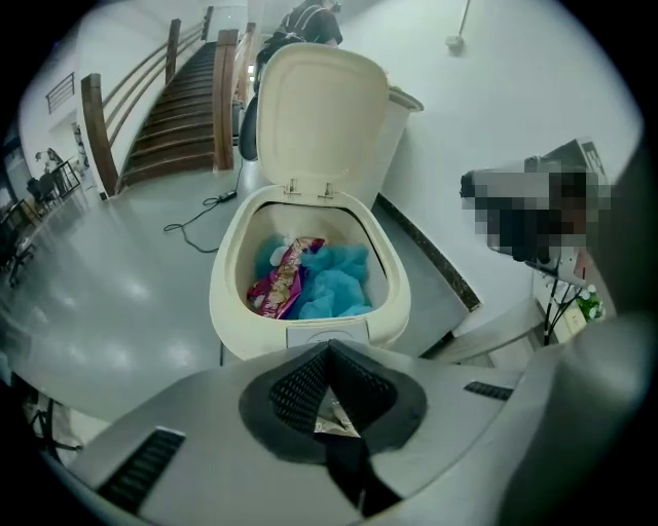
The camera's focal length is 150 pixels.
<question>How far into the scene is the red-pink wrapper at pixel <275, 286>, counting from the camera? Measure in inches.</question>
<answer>10.1 in.</answer>
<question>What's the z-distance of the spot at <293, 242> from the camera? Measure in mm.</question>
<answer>316 mm.</answer>
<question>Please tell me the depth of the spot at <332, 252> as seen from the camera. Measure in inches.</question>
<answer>11.6 in.</answer>
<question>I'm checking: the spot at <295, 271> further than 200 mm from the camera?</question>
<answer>Yes.</answer>
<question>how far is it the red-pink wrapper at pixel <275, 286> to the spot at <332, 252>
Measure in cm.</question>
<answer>12.2 cm.</answer>
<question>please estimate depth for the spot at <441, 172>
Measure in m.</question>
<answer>0.730 m.</answer>
